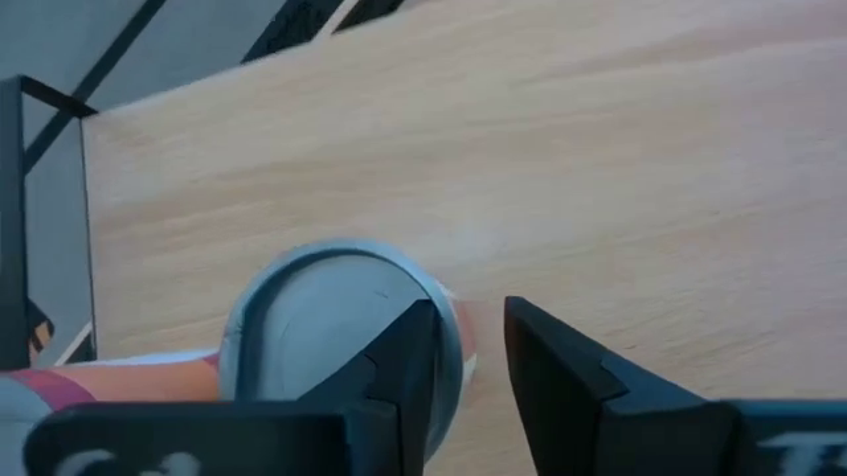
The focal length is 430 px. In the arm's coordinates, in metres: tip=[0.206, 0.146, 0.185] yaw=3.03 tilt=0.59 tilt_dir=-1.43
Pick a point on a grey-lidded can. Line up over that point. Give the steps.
Grey-lidded can: pixel (339, 286)
Going straight down, the gripper lands at: (478, 323)
Gap right in the picture: about -0.033 m
Gap up in the picture: about 0.008 m
Picture right, in the arm's axes = (cos(yaw), sin(yaw)) = (cos(3.03), sin(3.03)) = (-0.994, 0.111)
Picture up, in the arm's axes = (-sin(yaw), cos(yaw)) = (-0.111, -0.994)
Move = gap right * picture right + gap up * picture up = -0.033 * (-0.994, 0.111) + 0.008 * (-0.111, -0.994) = (0.032, -0.012) m
Target = tip + move = (0.206, 0.146) + (0.032, -0.012) = (0.238, 0.134) m
Distance to move = sqrt(0.032^2 + (-0.012)^2) = 0.034 m
Lined up before moving (within 0.02 m)? 0.034 >= 0.02, so no
